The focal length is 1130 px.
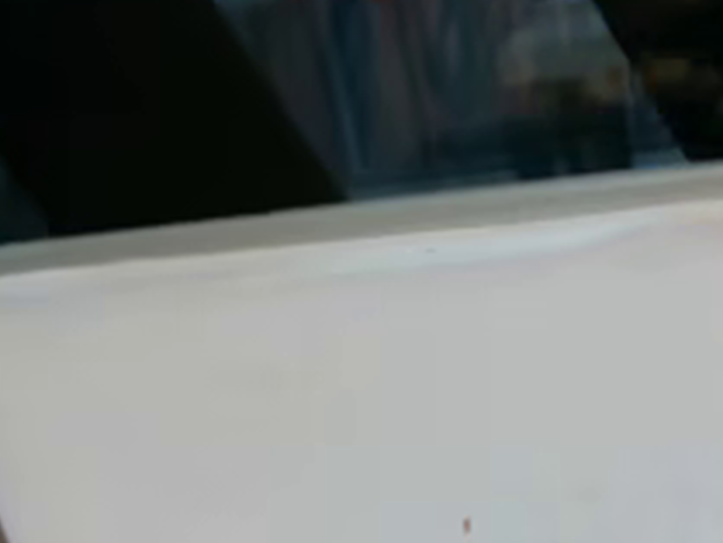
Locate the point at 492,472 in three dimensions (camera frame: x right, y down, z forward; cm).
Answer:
(8.5, 12.8, 70.5)

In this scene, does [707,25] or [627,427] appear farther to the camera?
[627,427]

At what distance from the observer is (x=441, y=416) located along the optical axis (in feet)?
2.301

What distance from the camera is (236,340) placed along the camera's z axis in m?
0.724

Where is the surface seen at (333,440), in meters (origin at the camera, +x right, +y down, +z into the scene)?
(-0.017, 0.111, 0.730)

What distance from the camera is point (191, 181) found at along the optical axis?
717 mm

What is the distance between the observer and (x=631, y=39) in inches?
24.08

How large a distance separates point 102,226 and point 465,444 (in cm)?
27.0

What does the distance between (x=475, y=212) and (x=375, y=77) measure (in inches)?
3.74

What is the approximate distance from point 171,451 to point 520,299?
10.61 inches

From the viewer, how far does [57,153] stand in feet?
2.416

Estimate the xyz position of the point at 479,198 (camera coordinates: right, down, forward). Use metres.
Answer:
(0.070, -0.041, 0.662)

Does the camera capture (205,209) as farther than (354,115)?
Yes

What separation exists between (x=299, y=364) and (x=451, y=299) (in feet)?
0.366

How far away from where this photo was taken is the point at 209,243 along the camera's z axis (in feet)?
2.355

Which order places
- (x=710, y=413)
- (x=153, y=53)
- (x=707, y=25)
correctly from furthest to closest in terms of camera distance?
(x=153, y=53), (x=710, y=413), (x=707, y=25)

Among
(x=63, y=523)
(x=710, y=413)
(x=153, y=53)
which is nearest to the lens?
(x=710, y=413)

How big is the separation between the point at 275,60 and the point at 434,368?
0.202m

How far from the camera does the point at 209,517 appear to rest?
78.2cm

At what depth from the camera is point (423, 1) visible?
0.637m

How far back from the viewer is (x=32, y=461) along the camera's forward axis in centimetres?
80.5

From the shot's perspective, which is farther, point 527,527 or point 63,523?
point 63,523

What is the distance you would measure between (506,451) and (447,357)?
0.237ft
